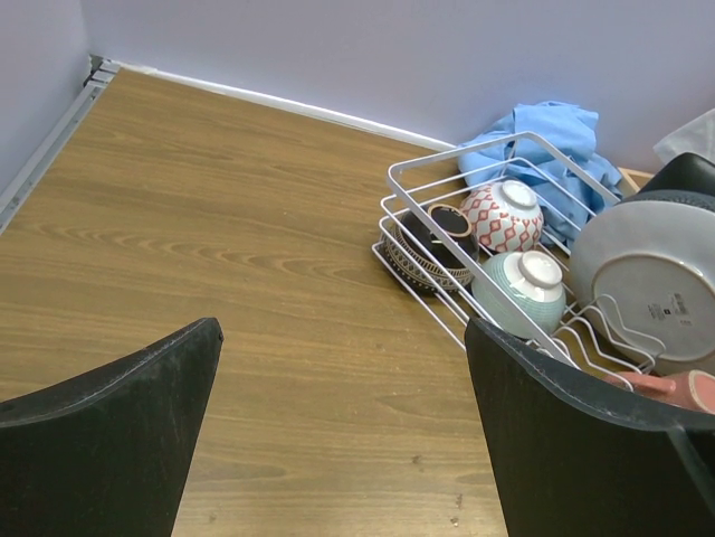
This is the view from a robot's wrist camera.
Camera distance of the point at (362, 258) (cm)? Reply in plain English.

Looking through the camera, the point at (362, 258) is about 51.2 cm away.

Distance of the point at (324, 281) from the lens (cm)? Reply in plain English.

The camera sees the point at (324, 281) at a depth of 47.3 cm.

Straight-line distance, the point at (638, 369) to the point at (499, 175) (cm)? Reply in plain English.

The 3D distance between the point at (638, 369) and the point at (499, 175) comes to 31.1 cm.

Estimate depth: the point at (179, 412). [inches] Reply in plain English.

From where the picture was taken, the point at (179, 412) is about 4.6 in away.

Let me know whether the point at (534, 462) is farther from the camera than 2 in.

yep

